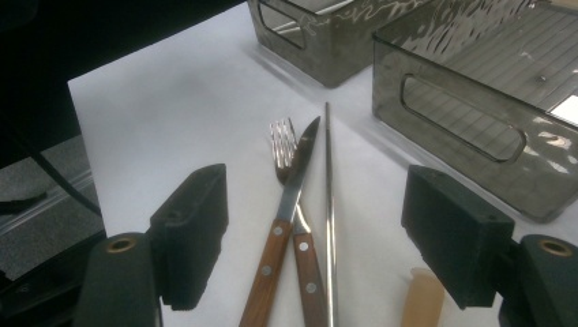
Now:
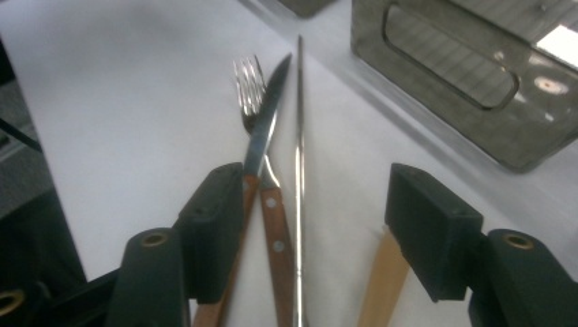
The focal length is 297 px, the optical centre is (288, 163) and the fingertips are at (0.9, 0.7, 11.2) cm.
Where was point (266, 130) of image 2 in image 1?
[298, 180]
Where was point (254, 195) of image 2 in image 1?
[287, 240]
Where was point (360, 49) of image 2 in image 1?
[381, 113]
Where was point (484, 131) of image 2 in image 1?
[502, 183]
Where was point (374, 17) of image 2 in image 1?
[392, 86]
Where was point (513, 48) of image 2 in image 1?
[517, 109]
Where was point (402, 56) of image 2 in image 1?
[420, 117]
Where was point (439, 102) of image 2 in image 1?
[456, 157]
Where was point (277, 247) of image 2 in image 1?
[309, 288]
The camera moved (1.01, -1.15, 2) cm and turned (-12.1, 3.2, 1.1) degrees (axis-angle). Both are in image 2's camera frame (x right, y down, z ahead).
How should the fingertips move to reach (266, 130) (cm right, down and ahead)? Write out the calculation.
Match in image 1: (298, 180)
Lens distortion: small
Corrected for the turn = (298, 180) rotated by (12.1, -3.2, -1.1) degrees = (281, 117)
Parallax in x = 281 − 266 = 15 px
Pixels from centre = 281 − 288 = -7 px
Depth = (focal length × move right − pixels from centre × move ahead) / parallax = (297 × 1.01 − (-7) × 2) / 15 = (299.97 − (-14)) / 15 = 313.97 / 15 = 20.9 cm
Right of the camera = (x − centre x) × depth / focal length = (266 − 288) × 20.9 / 297 = -1.5 cm
Down from the camera = (y − centre y) × depth / focal length = (130 − 163) × 20.9 / 297 = -2.3 cm
Offset = (right, down, depth) − fingertips = (-1.5, -2.3, 20.9) − (0.9, 0.7, 11.2) = (-2.4, -3.0, 9.7) cm
Would closing now pinch that exact spot? no
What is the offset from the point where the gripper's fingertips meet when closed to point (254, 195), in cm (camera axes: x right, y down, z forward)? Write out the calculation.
Match in image 1: (287, 240)
Lens distortion: small
Corrected for the turn = (287, 240) rotated by (12.1, -3.2, -1.1) degrees = (271, 176)
Parallax in y = 176 − 195 = -19 px
Pixels from centre = 176 − 163 = 13 px
Depth = (focal length × move down − pixels from centre × move ahead) / parallax = (297 × (-1.15) − 13 × 2) / (-19) = (-341.55 − 26) / (-19) = -367.55 / (-19) = 19.3 cm
Right of the camera = (x − centre x) × depth / focal length = (254 − 288) × 19.3 / 297 = -2.2 cm
Down from the camera = (y − centre y) × depth / focal length = (195 − 163) × 19.3 / 297 = 2.1 cm
Offset = (right, down, depth) − fingertips = (-2.2, 2.1, 19.3) − (0.9, 0.7, 11.2) = (-3.1, 1.4, 8.1) cm
Would closing now pinch that exact spot? no
